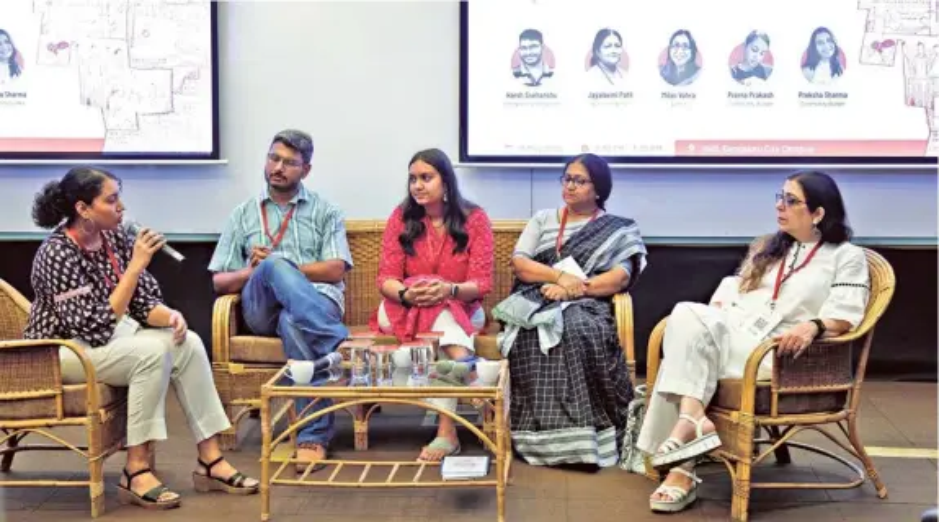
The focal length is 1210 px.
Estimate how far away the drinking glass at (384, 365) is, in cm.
405.1
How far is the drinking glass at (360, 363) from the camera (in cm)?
405.5
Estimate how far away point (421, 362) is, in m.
4.086
